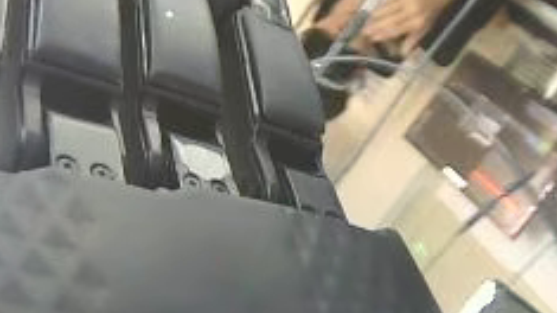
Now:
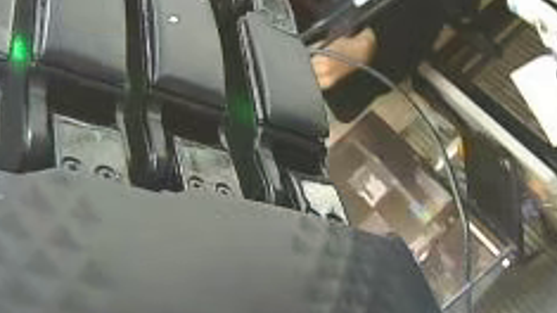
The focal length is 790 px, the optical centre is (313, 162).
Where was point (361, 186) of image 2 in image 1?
[472, 127]
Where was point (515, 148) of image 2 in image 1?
out of view
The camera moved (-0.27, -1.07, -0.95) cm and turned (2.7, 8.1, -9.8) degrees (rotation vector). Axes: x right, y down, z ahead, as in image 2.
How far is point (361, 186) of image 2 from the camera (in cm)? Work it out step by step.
Match in image 1: (472, 127)
Lens distortion: small
Without the rotation = (472, 127) rotated by (-2.7, -8.1, 9.8) degrees = (359, 182)
Parallax in y = 182 - 186 = -4 px, too small to triangulate
Depth: about 252.4 cm
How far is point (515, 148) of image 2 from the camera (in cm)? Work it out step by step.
Match in image 1: out of view, so can't triangulate
Depth: about 186.5 cm
